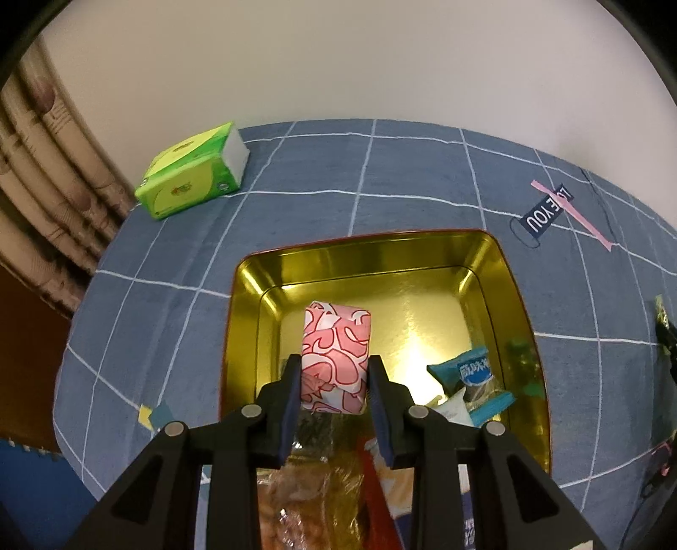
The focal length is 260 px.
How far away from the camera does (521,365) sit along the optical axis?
4.88 inches

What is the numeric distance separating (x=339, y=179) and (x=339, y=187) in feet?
0.042

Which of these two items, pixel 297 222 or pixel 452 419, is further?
pixel 297 222

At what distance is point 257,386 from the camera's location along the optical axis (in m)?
0.161

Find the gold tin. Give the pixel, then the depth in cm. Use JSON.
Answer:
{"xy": [502, 304], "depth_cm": 14.6}

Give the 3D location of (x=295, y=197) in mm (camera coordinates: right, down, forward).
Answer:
(-39, -97, 254)

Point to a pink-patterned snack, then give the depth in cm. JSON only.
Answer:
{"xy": [337, 351], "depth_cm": 11.4}

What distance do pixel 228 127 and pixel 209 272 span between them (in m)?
0.189

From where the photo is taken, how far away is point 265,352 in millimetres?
177

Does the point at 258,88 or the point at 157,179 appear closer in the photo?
the point at 157,179

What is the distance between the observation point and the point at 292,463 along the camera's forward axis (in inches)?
4.14

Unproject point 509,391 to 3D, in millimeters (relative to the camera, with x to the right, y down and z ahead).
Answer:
(110, 62, 127)

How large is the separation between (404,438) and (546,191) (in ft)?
1.071

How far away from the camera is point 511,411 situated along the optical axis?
130 mm

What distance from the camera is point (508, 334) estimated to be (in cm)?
13.9

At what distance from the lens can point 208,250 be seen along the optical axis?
239 millimetres

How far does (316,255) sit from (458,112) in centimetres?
31.1

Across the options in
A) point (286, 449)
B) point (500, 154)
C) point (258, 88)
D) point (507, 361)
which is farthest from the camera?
point (258, 88)

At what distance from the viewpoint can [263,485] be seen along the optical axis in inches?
3.80
